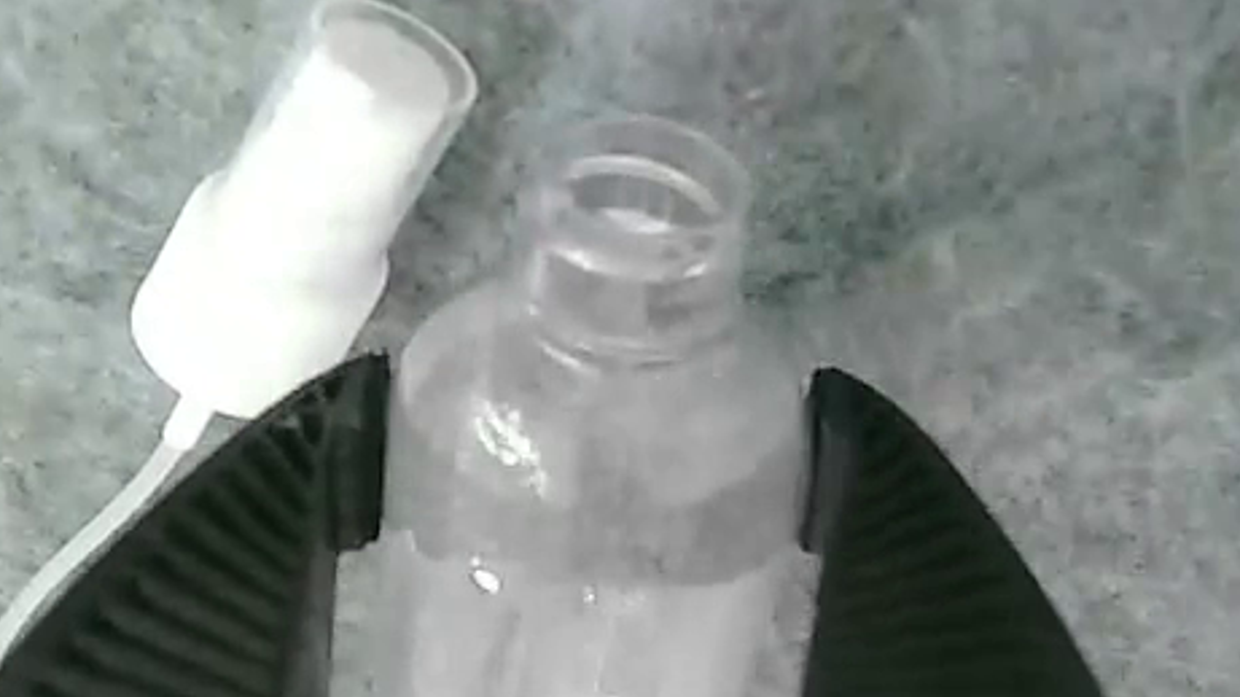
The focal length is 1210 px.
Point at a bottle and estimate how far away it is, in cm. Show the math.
Pixel: (598, 450)
Edges: (390, 481), (801, 490)
Size in the image = √((801 - 390)² + (490 - 481)²) = 411 px
True size ≈ 4.1 cm
Distance from the camera = focal length · true size / size in the image = 1210 · 4.1 / 411 = 12.1 cm
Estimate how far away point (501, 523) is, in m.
0.119
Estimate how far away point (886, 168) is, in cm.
12.6
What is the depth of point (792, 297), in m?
0.134
